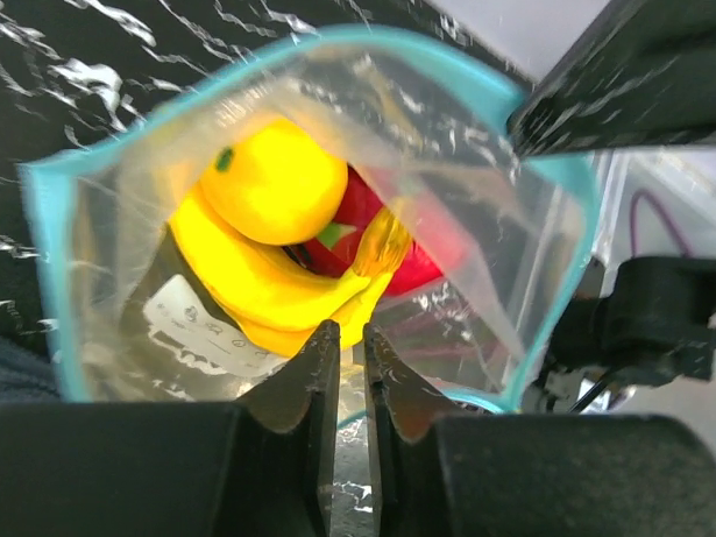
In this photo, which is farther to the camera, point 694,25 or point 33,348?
point 33,348

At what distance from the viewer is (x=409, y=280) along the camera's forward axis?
0.300 meters

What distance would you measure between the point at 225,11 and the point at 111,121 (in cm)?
13.3

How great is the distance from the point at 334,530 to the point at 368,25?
0.422m

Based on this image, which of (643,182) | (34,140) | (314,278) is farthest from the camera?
(643,182)

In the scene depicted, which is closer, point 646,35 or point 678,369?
point 646,35

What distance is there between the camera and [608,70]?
0.106 meters

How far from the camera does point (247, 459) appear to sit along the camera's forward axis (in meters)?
0.044

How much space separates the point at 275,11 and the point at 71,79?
0.557ft

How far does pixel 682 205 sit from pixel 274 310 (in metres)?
0.554

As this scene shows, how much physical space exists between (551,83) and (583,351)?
31.3 cm

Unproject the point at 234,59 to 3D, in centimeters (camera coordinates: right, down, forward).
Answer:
(-9.8, -16.5, 35.9)

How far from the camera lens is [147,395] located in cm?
28.8

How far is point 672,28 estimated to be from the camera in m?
0.098

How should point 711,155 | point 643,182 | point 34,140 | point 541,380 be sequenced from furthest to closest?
point 711,155 → point 643,182 → point 541,380 → point 34,140

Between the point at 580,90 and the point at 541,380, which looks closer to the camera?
the point at 580,90

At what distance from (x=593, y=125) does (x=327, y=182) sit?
140 millimetres

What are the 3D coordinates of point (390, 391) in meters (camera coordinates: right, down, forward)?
(0.006, 0.024, 0.089)

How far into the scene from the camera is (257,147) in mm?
222

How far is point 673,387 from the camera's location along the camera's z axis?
0.486m

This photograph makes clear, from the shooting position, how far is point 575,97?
4.41 inches

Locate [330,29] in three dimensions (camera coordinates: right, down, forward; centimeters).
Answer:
(-2.4, -20.9, 39.9)

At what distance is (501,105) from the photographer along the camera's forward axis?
0.125 m
